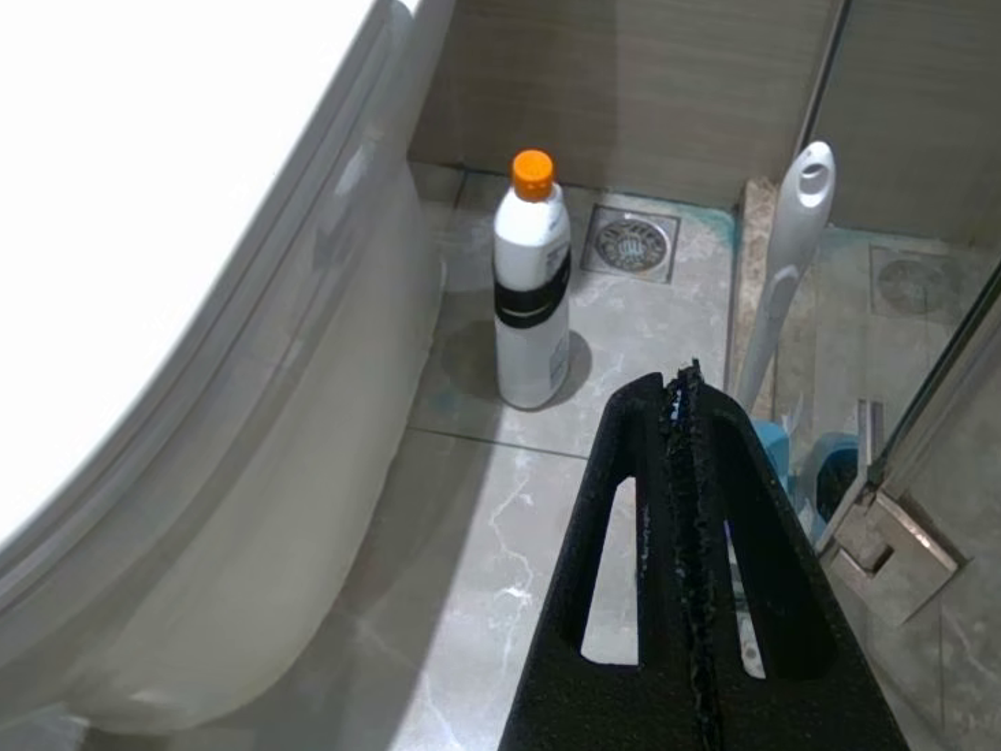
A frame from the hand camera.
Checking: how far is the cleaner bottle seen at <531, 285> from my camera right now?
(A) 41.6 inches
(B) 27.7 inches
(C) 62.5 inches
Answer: B
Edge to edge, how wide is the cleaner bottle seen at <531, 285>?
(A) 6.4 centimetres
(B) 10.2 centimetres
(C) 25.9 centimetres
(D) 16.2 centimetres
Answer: A
